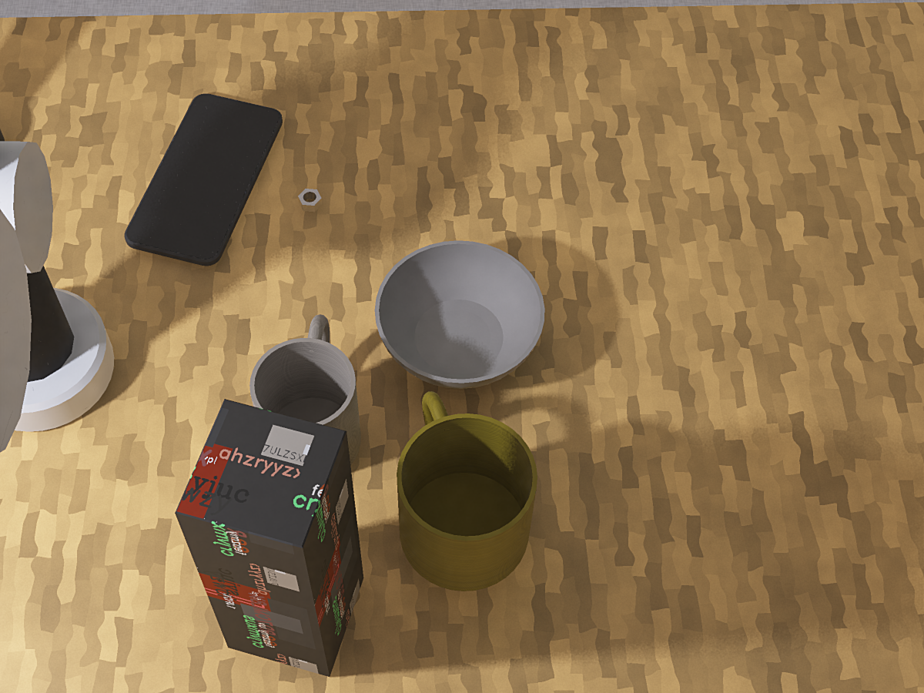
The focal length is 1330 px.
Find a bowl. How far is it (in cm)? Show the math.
Location: (460, 313)
Opposite edges: (375, 314), (544, 314)
Size in pixels = 544 - 375 = 169 px
True size ≈ 12.1 cm
Distance = focal length × true size / size in pixels = 1330 × 12.1 / 169 = 95.2 cm
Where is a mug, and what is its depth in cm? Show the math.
Location: (464, 498)
Opposite edges: (432, 582), (495, 419)
Size in pixels = √((495 - 432)² + (582 - 419)²) = 175 px
True size ≈ 11.7 cm
Distance = focal length × true size / size in pixels = 1330 × 11.7 / 175 = 88.9 cm
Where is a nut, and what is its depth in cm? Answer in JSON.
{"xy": [307, 195], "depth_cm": 104.8}
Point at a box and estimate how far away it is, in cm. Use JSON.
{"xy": [276, 534], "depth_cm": 67.5}
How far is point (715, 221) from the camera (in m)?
1.05
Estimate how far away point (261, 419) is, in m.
0.71
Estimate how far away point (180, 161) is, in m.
1.06
